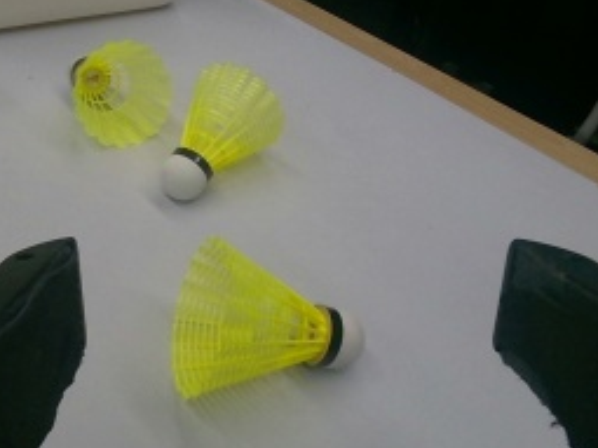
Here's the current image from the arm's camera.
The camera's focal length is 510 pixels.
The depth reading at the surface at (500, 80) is 170.9 centimeters.
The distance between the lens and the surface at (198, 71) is 41.0 centimeters.
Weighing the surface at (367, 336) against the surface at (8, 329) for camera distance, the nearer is the surface at (8, 329).
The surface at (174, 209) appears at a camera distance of 28.6 centimeters.
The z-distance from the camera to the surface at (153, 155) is 31.7 centimeters.
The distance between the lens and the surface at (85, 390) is 19.8 centimeters.
